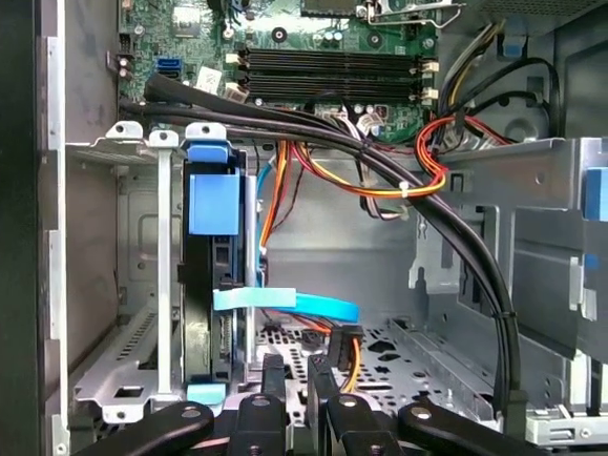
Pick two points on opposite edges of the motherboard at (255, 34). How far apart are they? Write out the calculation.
Physical span ≈ 24.4 cm
Opposite edges: (120, 20), (434, 53)
Apparent span = sqrt((434 - 120)^2 + (53 - 20)^2) = 316 px
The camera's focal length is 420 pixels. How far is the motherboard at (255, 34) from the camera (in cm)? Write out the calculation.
Depth = focal length * physical span / apparent span = 420 * 24.4 / 316 = 32.4 cm
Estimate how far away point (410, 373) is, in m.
0.256
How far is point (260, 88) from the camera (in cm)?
31.2
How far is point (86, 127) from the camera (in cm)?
25.4
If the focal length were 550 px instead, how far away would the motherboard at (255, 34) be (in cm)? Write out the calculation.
Depth = focal length * physical span / apparent span = 550 * 24.4 / 316 = 42.5 cm
